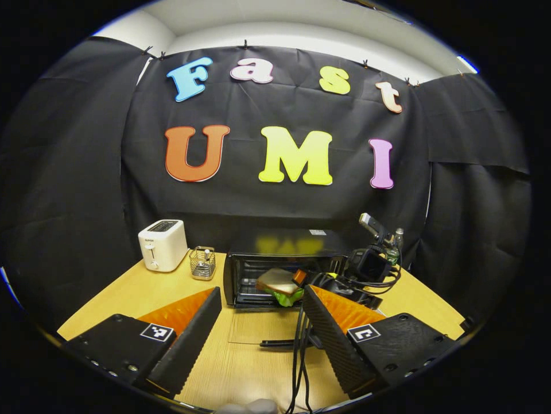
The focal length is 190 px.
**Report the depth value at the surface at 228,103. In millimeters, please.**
I'd say 714 millimeters.

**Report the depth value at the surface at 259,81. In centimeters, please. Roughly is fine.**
Approximately 71 centimeters.

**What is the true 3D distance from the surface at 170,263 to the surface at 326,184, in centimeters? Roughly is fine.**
It's about 74 centimeters.

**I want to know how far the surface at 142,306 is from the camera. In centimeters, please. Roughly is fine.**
Approximately 32 centimeters.

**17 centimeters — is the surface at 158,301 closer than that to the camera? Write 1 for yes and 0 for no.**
0

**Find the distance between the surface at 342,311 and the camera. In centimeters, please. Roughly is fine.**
It's about 10 centimeters away.

